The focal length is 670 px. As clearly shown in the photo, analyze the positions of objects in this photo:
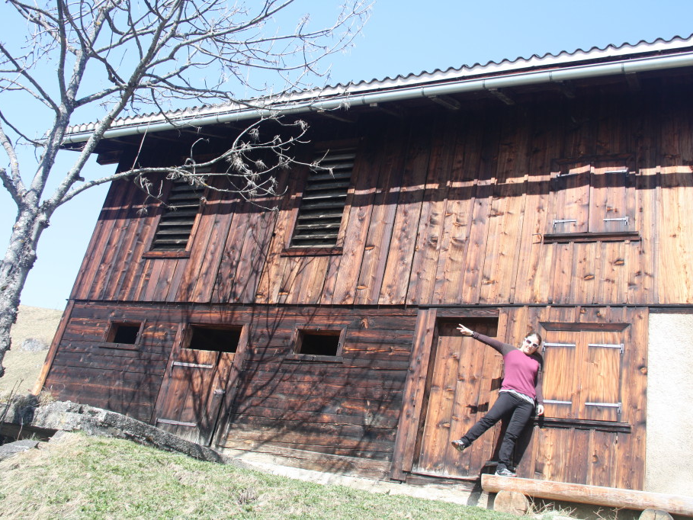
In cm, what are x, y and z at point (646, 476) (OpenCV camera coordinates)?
(298, 215, 659)

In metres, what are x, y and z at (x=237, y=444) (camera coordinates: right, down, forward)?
(-1.48, 2.50, 9.17)

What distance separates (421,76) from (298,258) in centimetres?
314

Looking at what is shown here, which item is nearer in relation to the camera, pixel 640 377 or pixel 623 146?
pixel 640 377

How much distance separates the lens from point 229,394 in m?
9.53

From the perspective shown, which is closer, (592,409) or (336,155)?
(592,409)

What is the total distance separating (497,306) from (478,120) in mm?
2947

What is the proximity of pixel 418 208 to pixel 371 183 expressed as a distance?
96 cm

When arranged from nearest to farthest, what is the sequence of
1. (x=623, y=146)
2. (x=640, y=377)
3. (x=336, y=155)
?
(x=640, y=377) < (x=623, y=146) < (x=336, y=155)

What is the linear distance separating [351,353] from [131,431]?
3.06 metres

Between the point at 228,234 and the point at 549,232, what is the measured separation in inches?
201

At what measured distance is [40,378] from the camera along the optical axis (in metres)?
11.2

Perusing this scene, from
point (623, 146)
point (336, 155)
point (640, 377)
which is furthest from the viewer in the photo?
point (336, 155)

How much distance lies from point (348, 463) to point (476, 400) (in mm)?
1771

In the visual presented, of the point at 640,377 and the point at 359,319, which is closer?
the point at 640,377

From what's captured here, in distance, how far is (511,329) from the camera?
7.91 metres

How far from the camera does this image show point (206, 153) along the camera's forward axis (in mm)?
11927

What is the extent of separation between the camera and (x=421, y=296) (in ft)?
28.7

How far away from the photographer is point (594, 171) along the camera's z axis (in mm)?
8445

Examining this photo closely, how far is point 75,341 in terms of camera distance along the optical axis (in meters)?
11.2

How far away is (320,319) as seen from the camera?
9.35m

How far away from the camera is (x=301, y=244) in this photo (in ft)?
33.6

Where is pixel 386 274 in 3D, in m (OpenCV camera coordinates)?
(0.55, 0.19, 9.12)
